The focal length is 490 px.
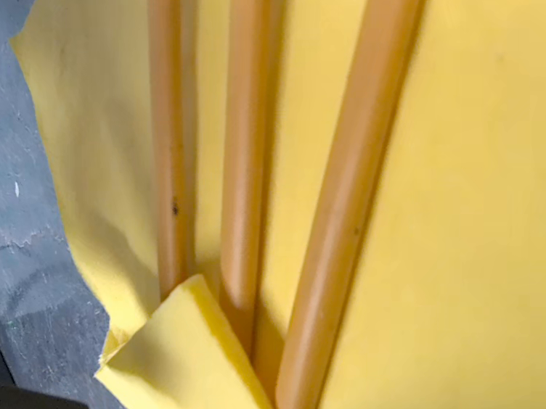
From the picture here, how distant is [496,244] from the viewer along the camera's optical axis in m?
0.06

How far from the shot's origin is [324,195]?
7.5 cm

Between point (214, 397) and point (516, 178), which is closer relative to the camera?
point (516, 178)

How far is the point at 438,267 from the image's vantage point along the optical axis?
6.6 cm

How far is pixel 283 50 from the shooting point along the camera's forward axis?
8.3 cm

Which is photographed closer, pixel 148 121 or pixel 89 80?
pixel 148 121

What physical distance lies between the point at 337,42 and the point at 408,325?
0.134 feet

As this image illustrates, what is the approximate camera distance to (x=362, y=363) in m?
0.08

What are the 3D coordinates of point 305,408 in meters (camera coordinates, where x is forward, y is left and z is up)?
(0.086, -0.006, -0.035)

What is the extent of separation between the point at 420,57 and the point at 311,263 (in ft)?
0.11

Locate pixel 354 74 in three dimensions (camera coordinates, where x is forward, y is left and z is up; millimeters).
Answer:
(67, -11, 16)

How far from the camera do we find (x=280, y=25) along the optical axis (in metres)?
0.08

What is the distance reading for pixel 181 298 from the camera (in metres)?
0.10

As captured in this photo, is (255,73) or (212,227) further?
(212,227)

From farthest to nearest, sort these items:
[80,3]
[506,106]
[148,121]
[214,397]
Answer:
[80,3] > [148,121] > [214,397] > [506,106]

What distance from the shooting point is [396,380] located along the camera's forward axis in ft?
0.24

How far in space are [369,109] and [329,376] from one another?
0.147ft

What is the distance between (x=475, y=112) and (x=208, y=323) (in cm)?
6.2

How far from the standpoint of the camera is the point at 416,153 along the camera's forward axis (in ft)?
0.22

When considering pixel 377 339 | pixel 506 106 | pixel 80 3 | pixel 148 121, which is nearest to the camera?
pixel 506 106

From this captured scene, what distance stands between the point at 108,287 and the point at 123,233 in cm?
2.1

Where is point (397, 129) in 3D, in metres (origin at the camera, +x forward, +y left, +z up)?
(0.068, -0.018, 0.010)

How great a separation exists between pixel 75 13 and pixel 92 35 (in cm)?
1.3
